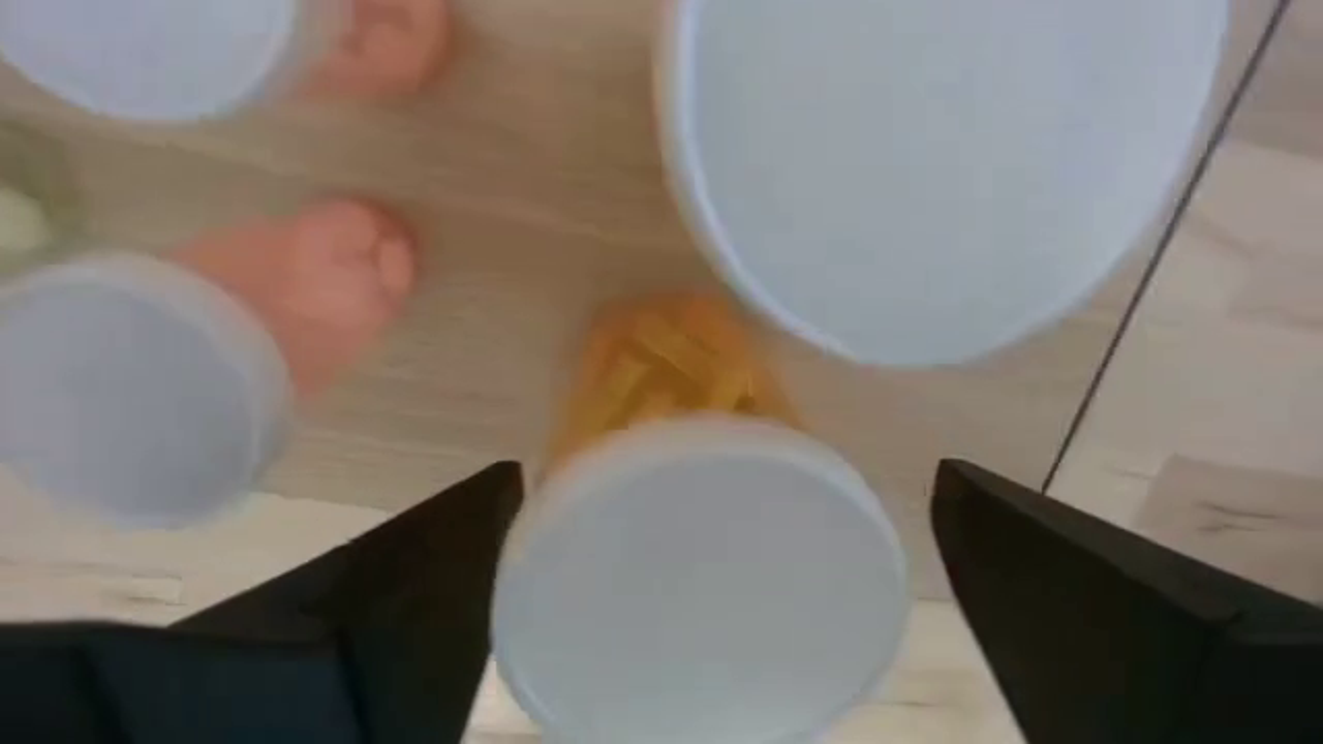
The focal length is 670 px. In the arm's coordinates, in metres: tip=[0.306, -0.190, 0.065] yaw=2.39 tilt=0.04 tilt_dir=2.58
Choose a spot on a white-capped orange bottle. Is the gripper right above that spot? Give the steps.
White-capped orange bottle: at (699, 559)
Spot straight below the gripper: (733, 489)
Offset right in the picture ≈ -0.009 m
Offset up in the picture ≈ 0.012 m (measured parallel to the ground, though from here the point appears below the landing spot)
Picture right, in the arm's axes = (cos(yaw), sin(yaw)) = (cos(2.39), sin(2.39)) = (-0.731, 0.683)
Picture up, in the arm's axes = (-sin(yaw), cos(yaw)) = (-0.683, -0.731)
Move = offset right × picture right + offset up × picture up = -0.009 × (-0.731, 0.683) + 0.012 × (-0.683, -0.731) = (-0.002, -0.015) m
Goal = tip + move = (0.306, -0.190) + (-0.002, -0.015) = (0.304, -0.205) m
Length of the move = √((-0.002)² + (-0.015)²) = 0.015 m
Lined up (within 0.02 m)? 0.015 < 0.02, so yes
